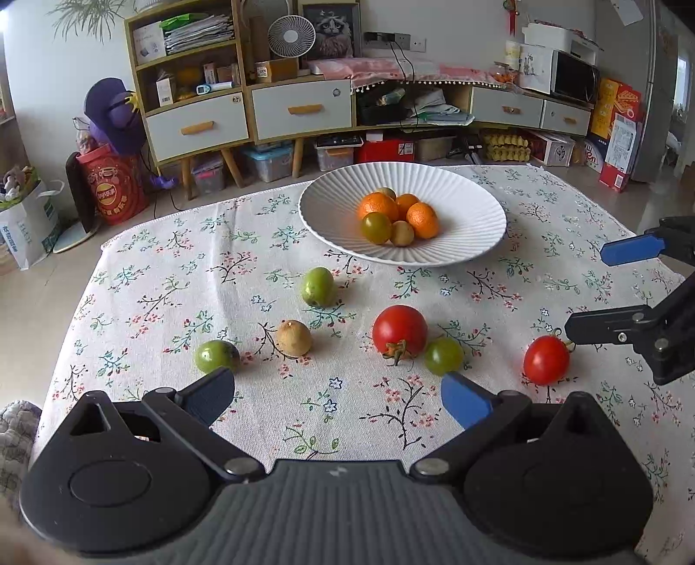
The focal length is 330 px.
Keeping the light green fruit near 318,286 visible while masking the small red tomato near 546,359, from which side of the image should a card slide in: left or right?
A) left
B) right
B
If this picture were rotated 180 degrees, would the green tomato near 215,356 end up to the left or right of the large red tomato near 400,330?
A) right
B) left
A
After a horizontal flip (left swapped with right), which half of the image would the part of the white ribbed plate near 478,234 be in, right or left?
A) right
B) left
B
